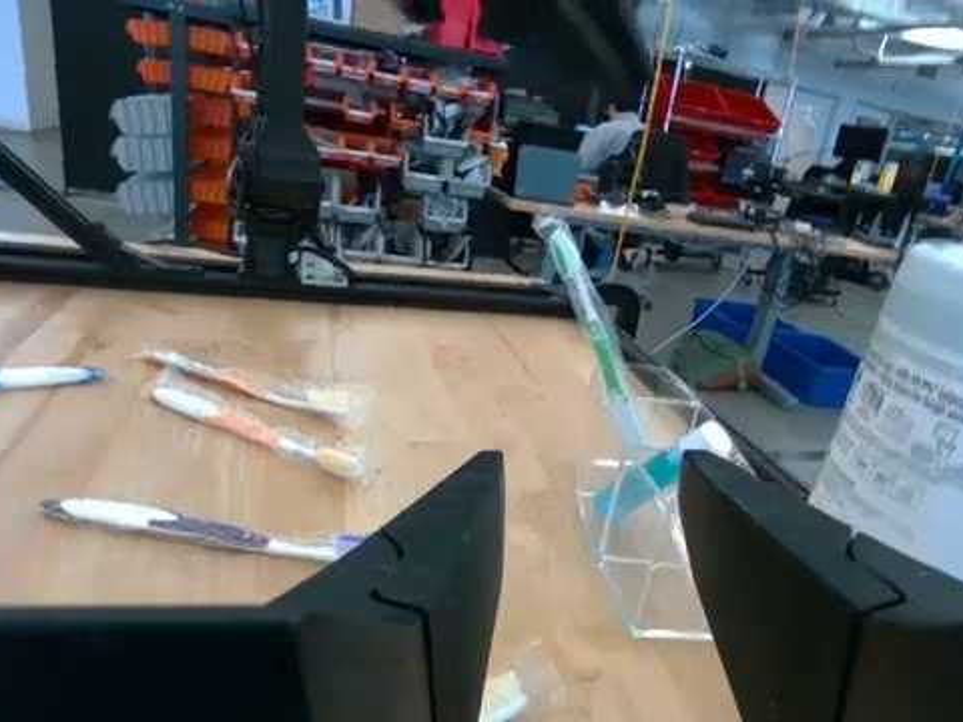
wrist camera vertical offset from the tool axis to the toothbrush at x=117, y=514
Down 0.133 meters
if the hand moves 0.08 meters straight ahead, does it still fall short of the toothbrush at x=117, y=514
Yes
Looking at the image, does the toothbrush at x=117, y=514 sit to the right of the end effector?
No
